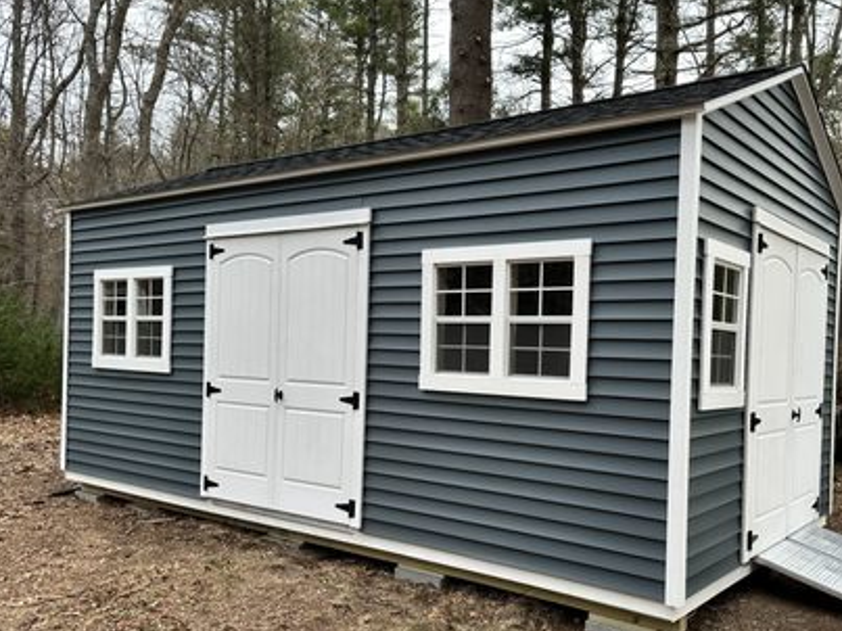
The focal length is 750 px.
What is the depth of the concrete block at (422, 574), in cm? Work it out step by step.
Opposite edges: (393, 569), (443, 582)
True size ≈ 30.2 cm
Apparent size = √((443 - 393)² + (582 - 569)²) = 52 px
Distance = focal length × true size / apparent size = 750 × 30.2 / 52 = 435.6 cm
